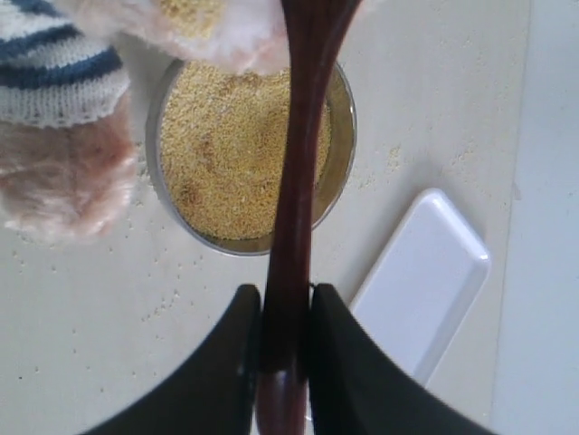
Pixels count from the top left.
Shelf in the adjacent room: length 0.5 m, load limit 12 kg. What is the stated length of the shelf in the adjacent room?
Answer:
The stated length of the shelf is 0.5 m.
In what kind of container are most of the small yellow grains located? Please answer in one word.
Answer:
Bowl
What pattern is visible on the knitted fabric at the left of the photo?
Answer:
The knitted fabric has blue and white stripes.
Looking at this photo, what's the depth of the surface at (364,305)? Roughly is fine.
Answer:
Around 0.44 meters.
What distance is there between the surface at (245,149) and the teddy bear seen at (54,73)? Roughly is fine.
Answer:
Around 0.15 meters.
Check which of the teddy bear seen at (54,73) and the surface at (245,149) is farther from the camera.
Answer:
The surface at (245,149).
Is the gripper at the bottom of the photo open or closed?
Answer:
Closed around an object
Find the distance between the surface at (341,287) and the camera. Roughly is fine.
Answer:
Around 0.42 meters.
